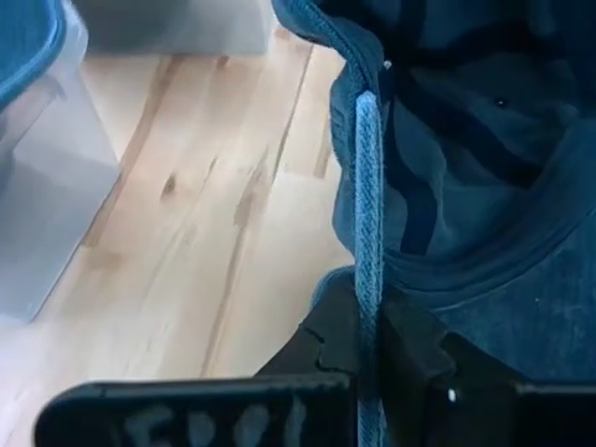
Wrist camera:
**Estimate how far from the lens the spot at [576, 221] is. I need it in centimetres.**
15.1 cm.

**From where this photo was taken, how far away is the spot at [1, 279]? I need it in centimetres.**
30.7 cm.

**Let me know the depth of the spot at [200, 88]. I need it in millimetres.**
397 mm.

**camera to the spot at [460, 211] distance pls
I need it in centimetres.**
15.7 cm.

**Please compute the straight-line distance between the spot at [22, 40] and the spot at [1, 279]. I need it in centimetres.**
18.2 cm.

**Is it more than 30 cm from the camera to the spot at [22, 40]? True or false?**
False.

